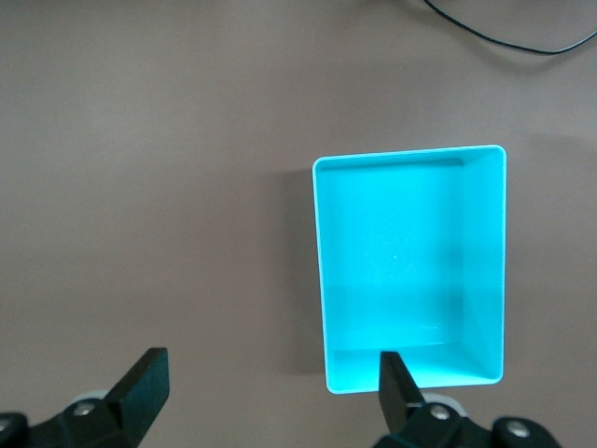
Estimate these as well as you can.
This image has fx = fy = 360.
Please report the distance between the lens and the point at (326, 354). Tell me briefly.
Estimated at 49.1 cm.
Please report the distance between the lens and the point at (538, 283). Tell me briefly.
Estimated at 56.9 cm.
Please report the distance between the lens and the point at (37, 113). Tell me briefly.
Estimated at 53.9 cm.
